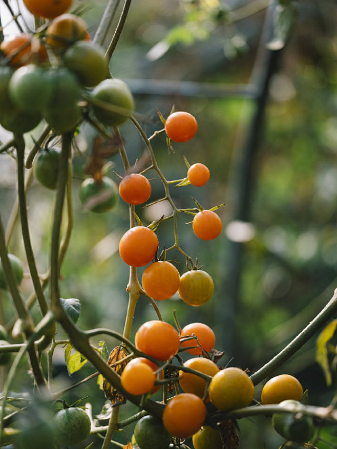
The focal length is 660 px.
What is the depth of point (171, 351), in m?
0.370
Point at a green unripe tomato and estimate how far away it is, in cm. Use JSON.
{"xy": [112, 100], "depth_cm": 32.9}
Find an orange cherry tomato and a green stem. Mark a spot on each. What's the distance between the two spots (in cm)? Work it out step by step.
Orange cherry tomato: at (158, 339), depth ~ 36.7 cm
Green stem: at (58, 222), depth ~ 32.0 cm
Difference across the image ~ 8.1 cm
Depth difference = 36.7 - 32.0 = 4.7 cm
Straight-line distance = sqrt(difference across the image**2 + depth difference**2) = sqrt(8.1**2 + 4.7**2) = 9.4 cm
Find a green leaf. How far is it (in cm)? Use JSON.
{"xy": [74, 360], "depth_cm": 44.2}
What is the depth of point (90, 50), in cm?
31.5
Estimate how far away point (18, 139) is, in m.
0.348
